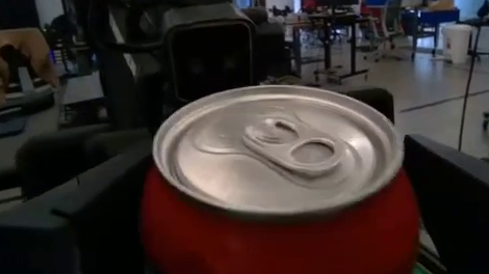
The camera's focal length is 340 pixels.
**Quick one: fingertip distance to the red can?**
Close to 3.9 centimetres.

